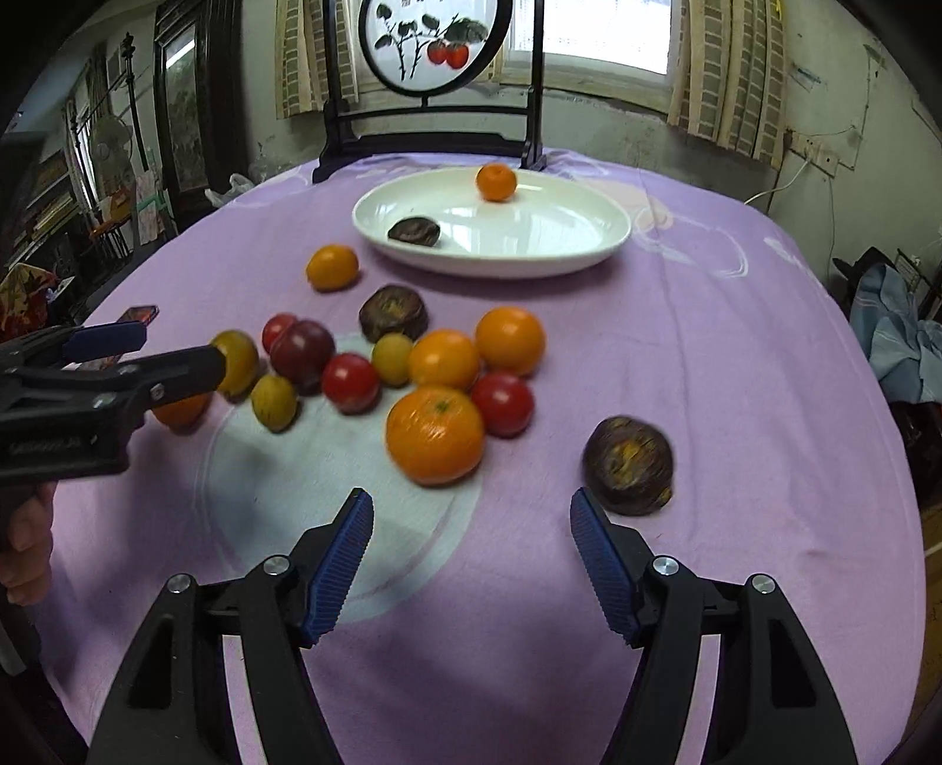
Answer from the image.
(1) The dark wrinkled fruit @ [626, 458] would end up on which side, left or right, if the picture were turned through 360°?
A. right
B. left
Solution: A
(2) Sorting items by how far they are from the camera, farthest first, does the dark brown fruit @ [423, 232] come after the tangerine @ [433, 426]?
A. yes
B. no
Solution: B
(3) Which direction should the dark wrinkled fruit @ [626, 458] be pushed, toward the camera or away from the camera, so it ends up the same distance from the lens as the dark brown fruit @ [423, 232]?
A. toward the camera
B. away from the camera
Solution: B
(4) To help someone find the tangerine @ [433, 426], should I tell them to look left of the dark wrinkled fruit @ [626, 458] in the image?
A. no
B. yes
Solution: B
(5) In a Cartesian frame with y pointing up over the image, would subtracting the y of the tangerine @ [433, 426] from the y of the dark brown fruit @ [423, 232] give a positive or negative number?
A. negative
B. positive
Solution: B
